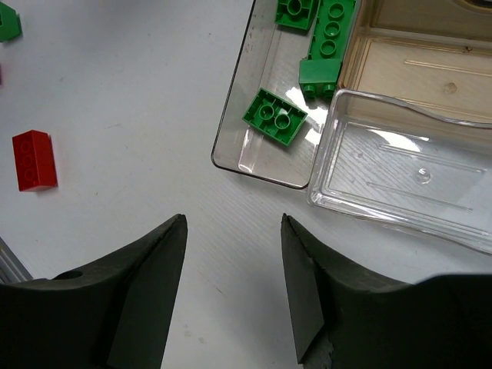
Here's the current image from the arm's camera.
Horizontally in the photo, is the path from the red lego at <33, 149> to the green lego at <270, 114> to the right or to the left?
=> right
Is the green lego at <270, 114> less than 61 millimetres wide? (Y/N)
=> Y
